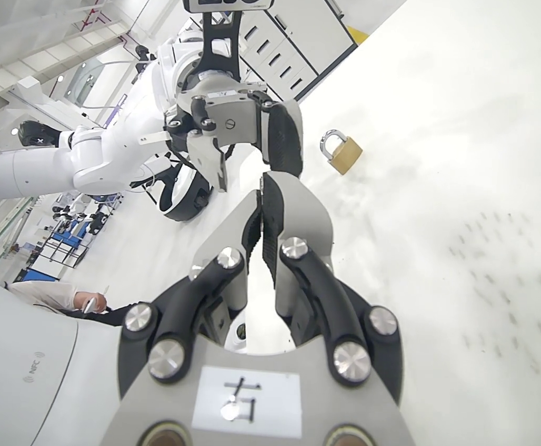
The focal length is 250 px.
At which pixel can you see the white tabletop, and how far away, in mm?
(464, 82), 273 mm

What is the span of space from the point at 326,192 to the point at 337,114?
0.528ft

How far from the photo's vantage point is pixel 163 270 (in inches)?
104.07

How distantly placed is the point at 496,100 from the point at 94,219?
5.934 meters

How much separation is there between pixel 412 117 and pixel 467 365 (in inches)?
10.44

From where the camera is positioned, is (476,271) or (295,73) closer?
(476,271)

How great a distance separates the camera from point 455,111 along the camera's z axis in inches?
10.57

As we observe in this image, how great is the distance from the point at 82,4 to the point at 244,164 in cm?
659.6

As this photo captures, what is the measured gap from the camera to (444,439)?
175mm

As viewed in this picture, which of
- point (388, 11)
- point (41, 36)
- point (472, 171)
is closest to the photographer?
point (472, 171)

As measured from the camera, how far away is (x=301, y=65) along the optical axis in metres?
1.958

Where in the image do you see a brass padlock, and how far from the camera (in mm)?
(344,154), 341 mm

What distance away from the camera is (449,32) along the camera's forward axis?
0.317 metres

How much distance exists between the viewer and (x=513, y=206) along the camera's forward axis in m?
0.198

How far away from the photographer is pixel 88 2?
13.236 ft

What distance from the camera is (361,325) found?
7.4 cm

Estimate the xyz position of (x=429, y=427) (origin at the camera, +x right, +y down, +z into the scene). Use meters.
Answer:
(0.110, 0.141, 0.184)

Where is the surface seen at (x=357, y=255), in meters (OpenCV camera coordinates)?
(0.096, 0.034, 0.288)

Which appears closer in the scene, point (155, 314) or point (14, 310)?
point (155, 314)
